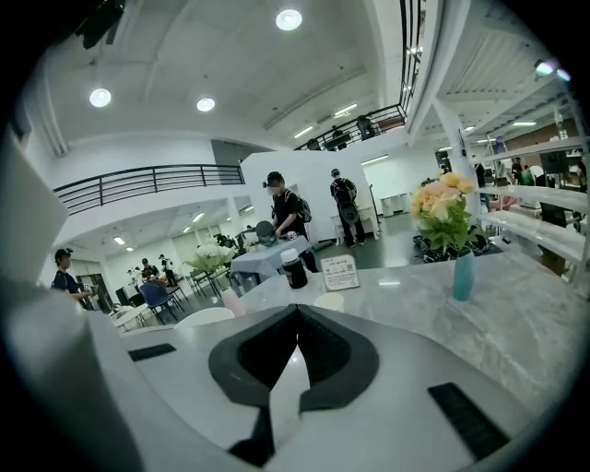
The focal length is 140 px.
The difference in camera distance, the spot at column 276, row 134 minus the spot at column 289, row 109, is 1.1 m.
The spot at column 243, row 264 and the spot at column 376, row 131 differ in depth, and the closer of them is the spot at column 243, row 264.
Relative to the camera, the spot at column 395, row 165 sits at a depth of 3.8 m.
The spot at column 240, row 151 has a depth from the camera of 4.8 m.
In camera coordinates, the spot at column 412, row 298 has a depth of 0.3 m.
